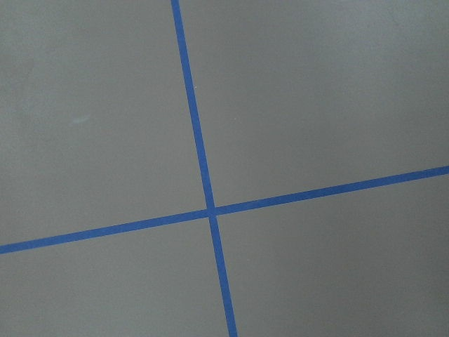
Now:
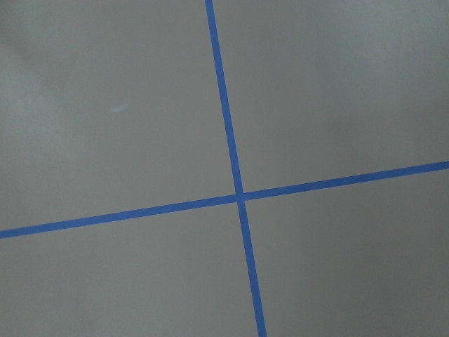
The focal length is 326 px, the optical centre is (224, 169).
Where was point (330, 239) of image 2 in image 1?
[305, 254]
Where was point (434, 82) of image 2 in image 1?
[412, 87]
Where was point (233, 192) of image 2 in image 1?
[204, 207]
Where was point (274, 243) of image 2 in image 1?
[247, 259]
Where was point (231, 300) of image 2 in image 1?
[203, 319]
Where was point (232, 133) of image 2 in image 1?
[202, 144]
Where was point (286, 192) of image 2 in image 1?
[259, 205]
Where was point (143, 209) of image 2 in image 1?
[109, 227]
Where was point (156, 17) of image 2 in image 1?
[119, 19]
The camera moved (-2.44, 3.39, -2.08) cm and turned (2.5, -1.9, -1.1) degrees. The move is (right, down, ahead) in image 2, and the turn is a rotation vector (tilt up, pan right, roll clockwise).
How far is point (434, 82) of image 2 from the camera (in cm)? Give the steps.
In image 1: (412, 87)
Lens distortion: small
Without the rotation = (412, 87) rotated by (-2.5, 1.9, 1.1) degrees = (426, 104)
Disparity in y = 104 - 82 = 22 px
Pixels from centre = 104 - 169 = -65 px
Depth = (focal length · move down - pixels from centre · move ahead) / disparity = (326 · 3.39 - (-65) · (-2.08)) / 22 = (1105.14 - 135.2) / 22 = 969.94 / 22 = 44.1 cm
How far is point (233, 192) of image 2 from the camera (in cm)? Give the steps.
In image 1: (204, 207)
Lens distortion: small
Without the rotation = (204, 207) rotated by (-2.5, 1.9, 1.1) degrees = (214, 221)
Disparity in y = 221 - 192 = 29 px
Pixels from centre = 221 - 169 = 52 px
Depth = (focal length · move down - pixels from centre · move ahead) / disparity = (326 · 3.39 - 52 · (-2.08)) / 29 = (1105.14 - (-108.16)) / 29 = 1213.3 / 29 = 41.8 cm
